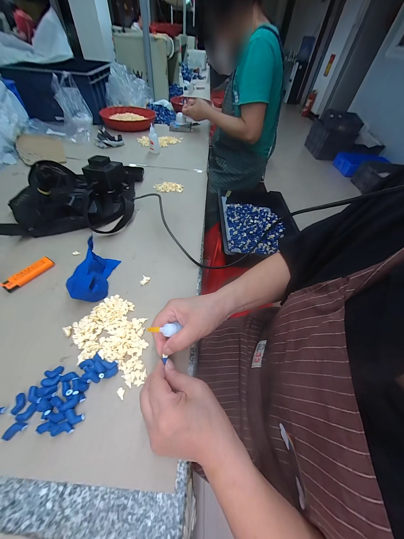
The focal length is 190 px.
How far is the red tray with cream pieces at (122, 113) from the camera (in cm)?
94.5
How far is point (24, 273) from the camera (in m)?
0.342
